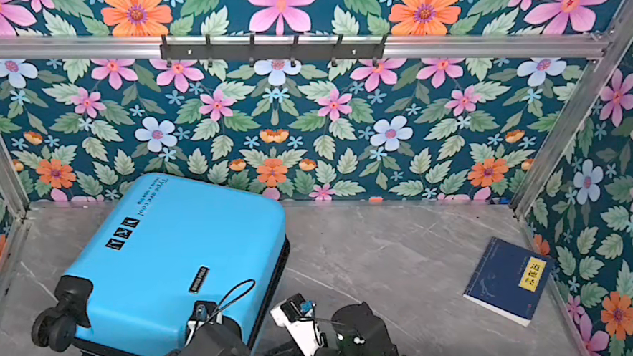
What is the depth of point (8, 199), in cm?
121.4
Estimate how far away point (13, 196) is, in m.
1.209
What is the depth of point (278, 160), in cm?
117.2
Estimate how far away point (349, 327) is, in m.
0.682
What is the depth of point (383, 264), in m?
1.123
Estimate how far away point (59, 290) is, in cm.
81.9
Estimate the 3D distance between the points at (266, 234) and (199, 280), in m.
0.162
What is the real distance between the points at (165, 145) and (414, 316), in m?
0.627
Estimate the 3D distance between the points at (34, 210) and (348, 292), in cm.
75.2
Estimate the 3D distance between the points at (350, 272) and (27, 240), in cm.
72.0
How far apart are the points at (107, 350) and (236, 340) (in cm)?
30.6
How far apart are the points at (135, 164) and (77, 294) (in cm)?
45.2
